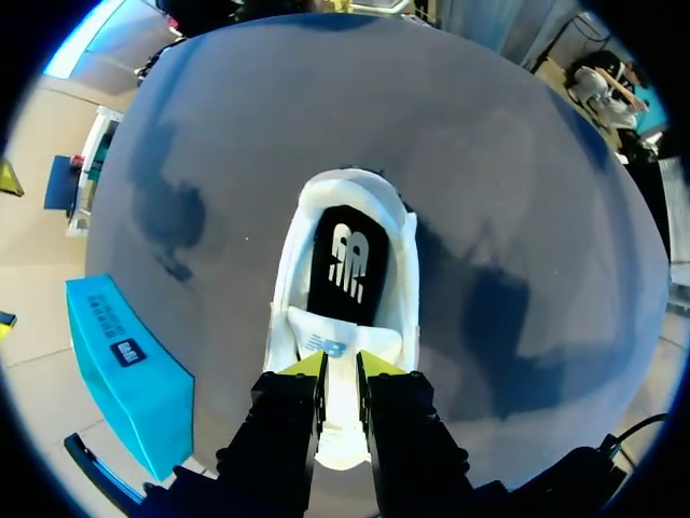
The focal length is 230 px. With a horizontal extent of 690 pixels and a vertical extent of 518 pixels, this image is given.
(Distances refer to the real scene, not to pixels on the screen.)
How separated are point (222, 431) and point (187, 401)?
0.078m

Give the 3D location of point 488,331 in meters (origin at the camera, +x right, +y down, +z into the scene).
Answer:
(0.151, 0.070, 0.194)

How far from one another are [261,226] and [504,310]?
0.895 feet

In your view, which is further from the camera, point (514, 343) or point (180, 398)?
point (180, 398)

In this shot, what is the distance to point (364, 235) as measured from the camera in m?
0.171

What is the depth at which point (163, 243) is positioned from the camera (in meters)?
0.268

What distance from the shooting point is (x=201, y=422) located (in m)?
0.280

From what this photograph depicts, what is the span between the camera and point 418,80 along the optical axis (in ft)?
0.632

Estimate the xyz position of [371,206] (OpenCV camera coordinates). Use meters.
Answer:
(0.014, -0.028, 0.109)

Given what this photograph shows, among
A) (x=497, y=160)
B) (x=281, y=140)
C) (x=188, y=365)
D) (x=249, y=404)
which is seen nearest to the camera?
(x=497, y=160)

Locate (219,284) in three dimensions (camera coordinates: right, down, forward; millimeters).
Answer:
(-150, 24, 248)

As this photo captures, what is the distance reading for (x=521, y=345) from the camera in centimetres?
18.5

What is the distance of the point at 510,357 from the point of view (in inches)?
7.41

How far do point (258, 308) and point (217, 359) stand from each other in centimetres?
11.3

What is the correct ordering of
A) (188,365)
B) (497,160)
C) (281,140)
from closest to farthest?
1. (497,160)
2. (281,140)
3. (188,365)

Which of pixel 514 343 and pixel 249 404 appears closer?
pixel 514 343

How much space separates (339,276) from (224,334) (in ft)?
0.593

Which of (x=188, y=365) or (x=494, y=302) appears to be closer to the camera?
(x=494, y=302)

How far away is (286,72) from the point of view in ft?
0.725

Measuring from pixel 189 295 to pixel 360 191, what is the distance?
279 millimetres

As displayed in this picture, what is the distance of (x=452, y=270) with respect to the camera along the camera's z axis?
0.655ft

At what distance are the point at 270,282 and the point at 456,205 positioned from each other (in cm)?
20.5

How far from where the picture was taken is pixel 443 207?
19.9cm
